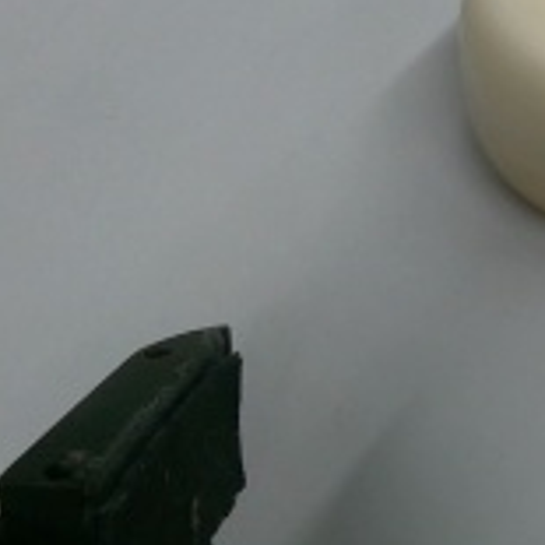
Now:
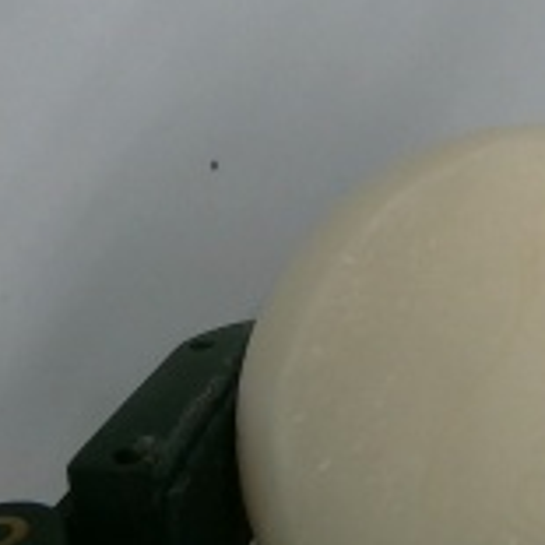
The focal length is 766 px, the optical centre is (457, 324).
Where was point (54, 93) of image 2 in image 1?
out of view
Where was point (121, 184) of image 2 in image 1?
out of view
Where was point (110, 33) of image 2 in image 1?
out of view
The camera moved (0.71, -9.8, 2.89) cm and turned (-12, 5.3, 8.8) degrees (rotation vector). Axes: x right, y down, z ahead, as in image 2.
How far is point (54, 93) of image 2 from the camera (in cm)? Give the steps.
Same point in image 1: out of view, so can't triangulate
Depth ≈ 12.8 cm
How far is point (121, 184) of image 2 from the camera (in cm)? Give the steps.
Same point in image 1: out of view, so can't triangulate
Depth ≈ 12.5 cm
